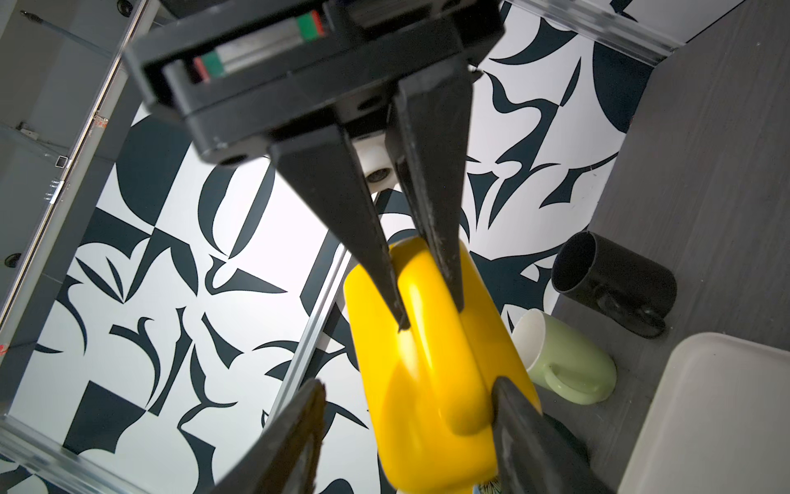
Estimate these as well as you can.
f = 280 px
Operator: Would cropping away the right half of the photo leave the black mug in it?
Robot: no
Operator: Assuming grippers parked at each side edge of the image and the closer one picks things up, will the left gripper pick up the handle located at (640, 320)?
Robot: no
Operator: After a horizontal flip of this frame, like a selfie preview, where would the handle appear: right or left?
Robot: left
